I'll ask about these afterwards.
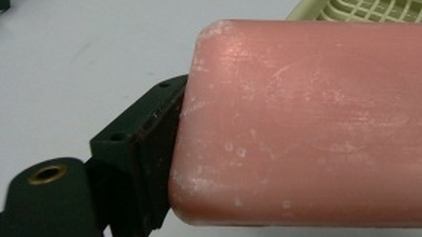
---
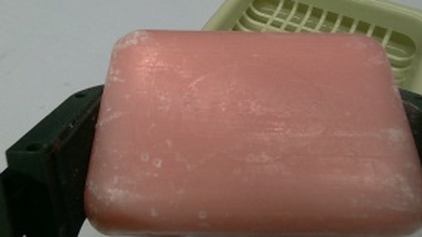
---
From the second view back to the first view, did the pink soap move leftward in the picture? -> No.
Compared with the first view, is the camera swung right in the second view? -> Yes.
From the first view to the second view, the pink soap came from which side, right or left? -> Right.
